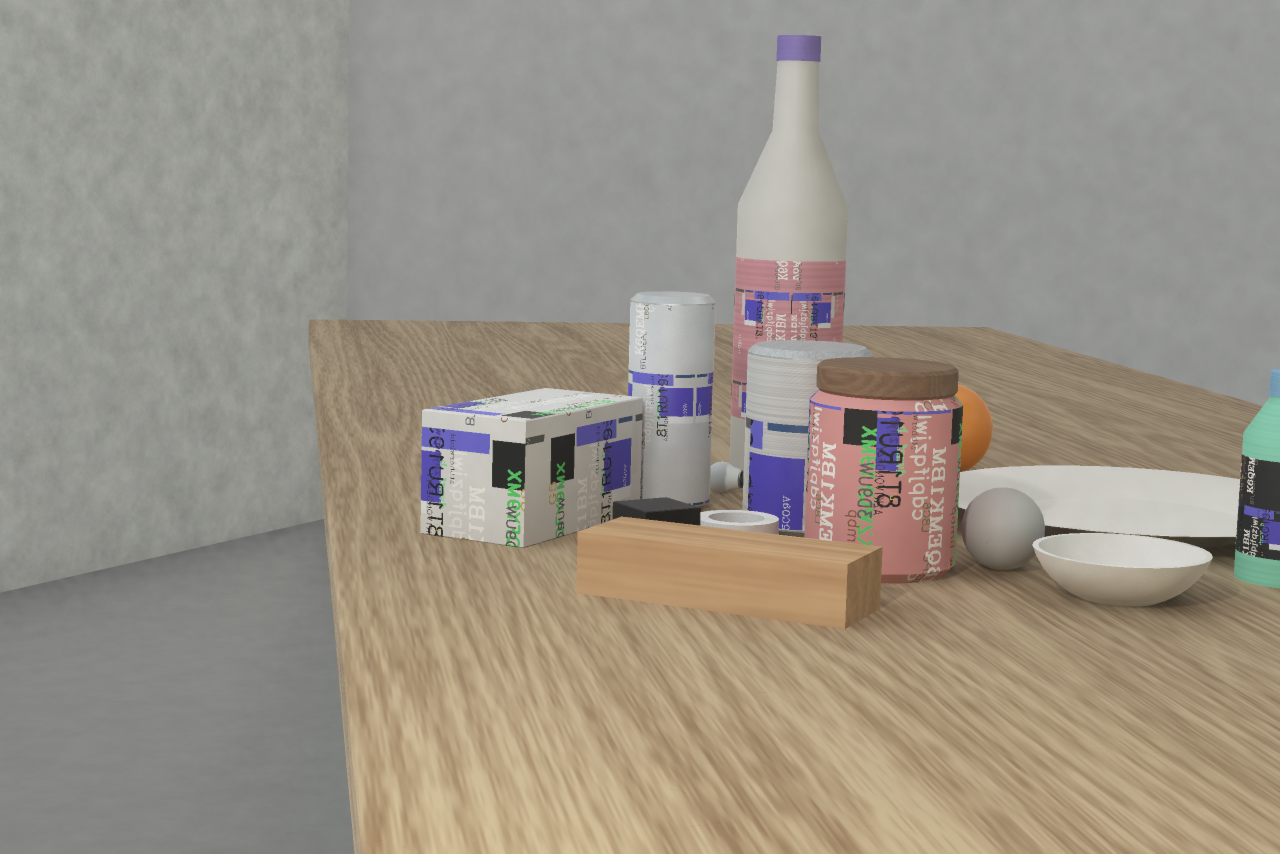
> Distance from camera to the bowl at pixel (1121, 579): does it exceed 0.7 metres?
yes
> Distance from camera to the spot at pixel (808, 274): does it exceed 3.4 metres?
no
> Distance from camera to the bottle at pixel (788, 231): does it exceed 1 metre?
yes
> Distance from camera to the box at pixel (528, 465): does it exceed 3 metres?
no
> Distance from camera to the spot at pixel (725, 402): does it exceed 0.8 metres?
yes
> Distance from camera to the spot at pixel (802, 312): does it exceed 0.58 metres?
yes
